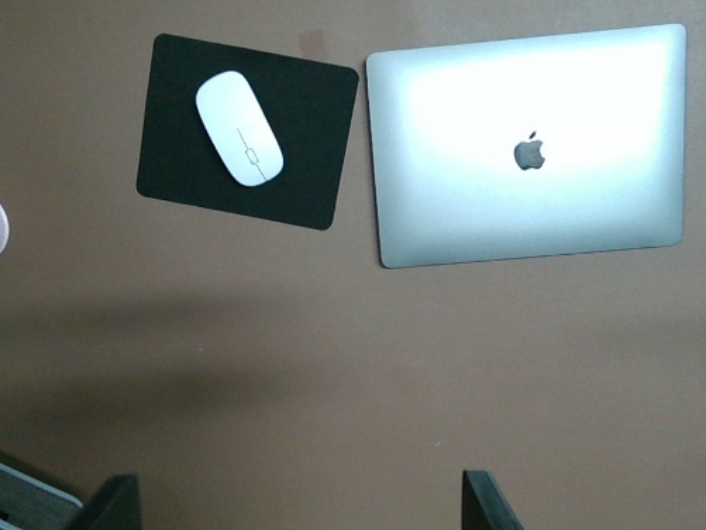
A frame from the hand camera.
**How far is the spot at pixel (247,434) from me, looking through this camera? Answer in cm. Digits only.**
59.8

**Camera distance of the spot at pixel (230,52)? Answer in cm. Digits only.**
53.6

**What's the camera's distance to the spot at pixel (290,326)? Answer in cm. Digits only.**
57.9

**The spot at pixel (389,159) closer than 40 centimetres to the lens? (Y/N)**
N.

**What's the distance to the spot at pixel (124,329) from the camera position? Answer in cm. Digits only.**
58.2

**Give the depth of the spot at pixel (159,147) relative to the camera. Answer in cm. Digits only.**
55.0

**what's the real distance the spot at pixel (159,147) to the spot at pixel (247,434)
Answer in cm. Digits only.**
32.1

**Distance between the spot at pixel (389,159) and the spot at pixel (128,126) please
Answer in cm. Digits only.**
26.6

